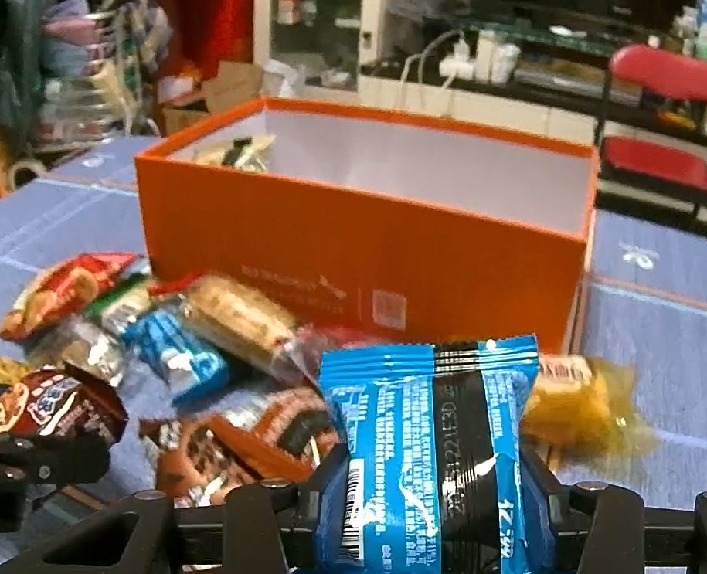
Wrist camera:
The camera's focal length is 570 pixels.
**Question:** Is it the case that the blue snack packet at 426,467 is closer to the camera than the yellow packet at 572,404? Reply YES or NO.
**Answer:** YES

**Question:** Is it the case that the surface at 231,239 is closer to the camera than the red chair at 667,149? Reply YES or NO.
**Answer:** YES

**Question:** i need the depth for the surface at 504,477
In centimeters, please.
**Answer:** I'd say 11.8 centimeters.

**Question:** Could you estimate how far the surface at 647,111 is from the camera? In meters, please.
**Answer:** 1.390 meters, roughly.

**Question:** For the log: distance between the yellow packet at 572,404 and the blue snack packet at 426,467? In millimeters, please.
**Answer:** Approximately 159 millimeters.

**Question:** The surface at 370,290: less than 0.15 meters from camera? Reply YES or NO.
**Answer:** NO

